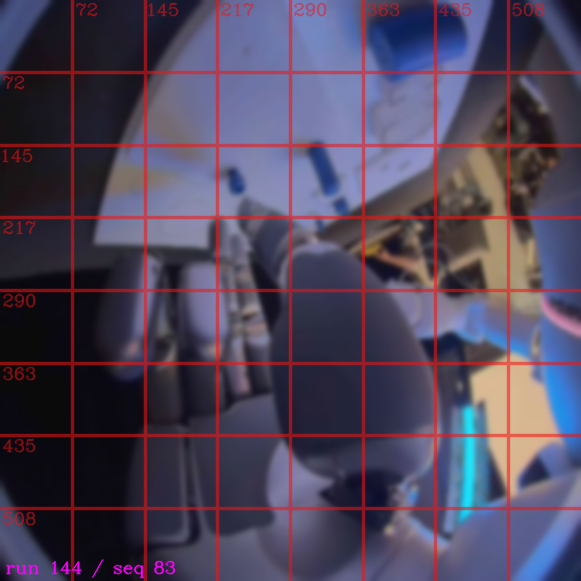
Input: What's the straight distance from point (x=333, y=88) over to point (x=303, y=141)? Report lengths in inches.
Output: 2.1 inches
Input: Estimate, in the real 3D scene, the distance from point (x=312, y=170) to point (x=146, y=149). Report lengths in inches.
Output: 6.8 inches
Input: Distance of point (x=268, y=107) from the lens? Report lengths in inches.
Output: 4.3 inches
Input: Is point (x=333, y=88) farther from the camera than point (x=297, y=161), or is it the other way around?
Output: point (x=297, y=161)
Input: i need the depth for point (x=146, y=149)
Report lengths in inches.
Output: 3.6 inches
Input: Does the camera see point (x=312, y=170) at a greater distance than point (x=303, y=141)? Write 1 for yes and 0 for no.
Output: 1
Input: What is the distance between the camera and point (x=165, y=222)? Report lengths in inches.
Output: 6.8 inches
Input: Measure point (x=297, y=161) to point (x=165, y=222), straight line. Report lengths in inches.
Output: 6.1 inches
